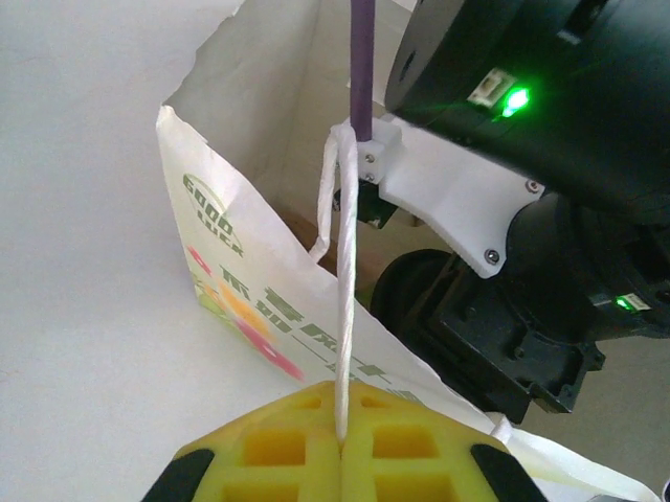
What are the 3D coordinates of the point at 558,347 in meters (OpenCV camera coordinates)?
(0.086, 0.037, 0.157)

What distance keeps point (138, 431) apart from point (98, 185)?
0.224 m

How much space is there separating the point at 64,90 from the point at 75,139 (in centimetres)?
6.1

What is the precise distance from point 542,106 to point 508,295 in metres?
0.101

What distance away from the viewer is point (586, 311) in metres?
0.131

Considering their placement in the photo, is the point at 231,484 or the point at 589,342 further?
the point at 589,342

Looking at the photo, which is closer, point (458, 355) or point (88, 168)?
point (458, 355)

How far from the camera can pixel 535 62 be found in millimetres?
63

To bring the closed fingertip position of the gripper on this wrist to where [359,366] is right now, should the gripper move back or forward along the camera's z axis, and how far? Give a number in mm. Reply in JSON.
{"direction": "forward", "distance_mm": 52}

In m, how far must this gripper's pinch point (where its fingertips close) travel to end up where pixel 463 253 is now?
0.083

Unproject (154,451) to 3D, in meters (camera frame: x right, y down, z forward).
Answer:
(-0.141, 0.157, 0.317)

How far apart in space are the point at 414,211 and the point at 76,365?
12.17 inches

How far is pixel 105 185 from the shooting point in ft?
1.266

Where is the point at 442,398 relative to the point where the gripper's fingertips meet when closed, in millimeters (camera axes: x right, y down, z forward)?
(33, 13, 39)

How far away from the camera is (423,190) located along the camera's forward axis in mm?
157

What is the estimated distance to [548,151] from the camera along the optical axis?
7.5 cm

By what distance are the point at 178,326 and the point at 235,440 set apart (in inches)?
12.43

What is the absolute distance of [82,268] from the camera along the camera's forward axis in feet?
1.160

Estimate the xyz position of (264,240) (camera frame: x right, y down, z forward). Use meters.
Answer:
(-0.024, -0.003, 0.136)

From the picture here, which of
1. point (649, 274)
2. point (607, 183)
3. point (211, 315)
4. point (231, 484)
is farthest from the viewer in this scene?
point (211, 315)

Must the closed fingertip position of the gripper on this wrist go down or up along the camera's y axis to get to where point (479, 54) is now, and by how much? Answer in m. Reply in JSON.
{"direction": "up", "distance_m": 0.065}

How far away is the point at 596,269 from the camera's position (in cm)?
12.2

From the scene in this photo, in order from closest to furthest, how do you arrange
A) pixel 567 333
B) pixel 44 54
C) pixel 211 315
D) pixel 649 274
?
pixel 649 274 → pixel 567 333 → pixel 211 315 → pixel 44 54

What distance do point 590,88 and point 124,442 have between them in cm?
36.7

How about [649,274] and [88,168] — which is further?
[88,168]

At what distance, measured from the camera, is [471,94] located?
0.225 feet

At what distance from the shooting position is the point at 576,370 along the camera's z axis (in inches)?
6.17
